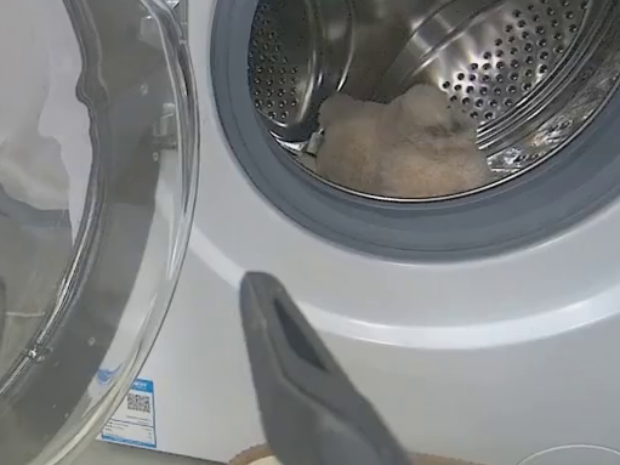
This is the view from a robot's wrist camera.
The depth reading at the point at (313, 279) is 56 cm.
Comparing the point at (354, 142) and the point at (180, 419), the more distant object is the point at (354, 142).
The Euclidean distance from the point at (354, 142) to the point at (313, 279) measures 24 cm.
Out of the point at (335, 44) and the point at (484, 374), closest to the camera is the point at (484, 374).
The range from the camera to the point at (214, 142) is 50 cm.
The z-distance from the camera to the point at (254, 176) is 52 cm.
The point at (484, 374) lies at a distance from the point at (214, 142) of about 32 cm.
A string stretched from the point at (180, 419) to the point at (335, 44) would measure 52 cm.
